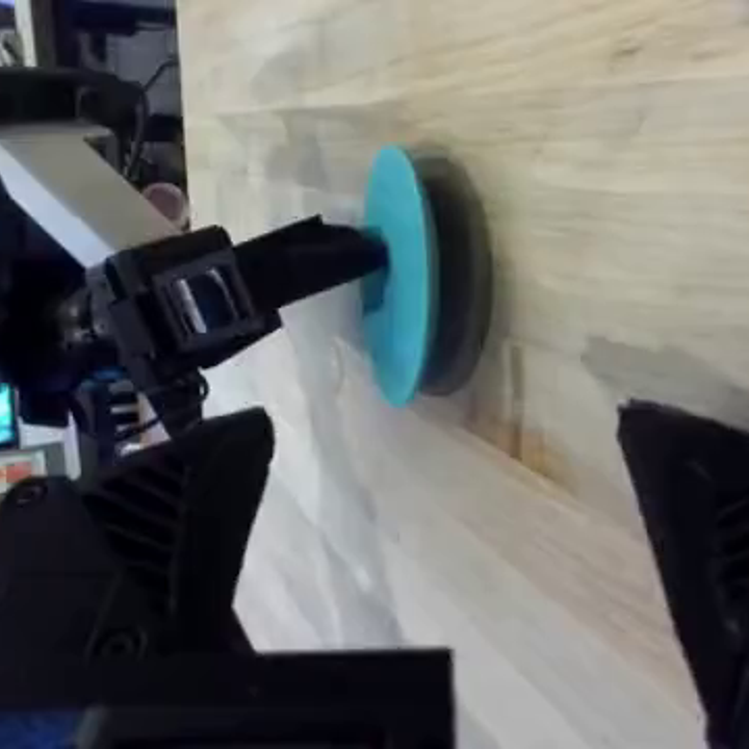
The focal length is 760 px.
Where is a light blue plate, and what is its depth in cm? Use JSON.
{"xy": [400, 292], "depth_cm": 34.3}
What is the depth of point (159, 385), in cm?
36.8
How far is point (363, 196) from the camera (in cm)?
39.7
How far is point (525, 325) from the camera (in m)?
0.283
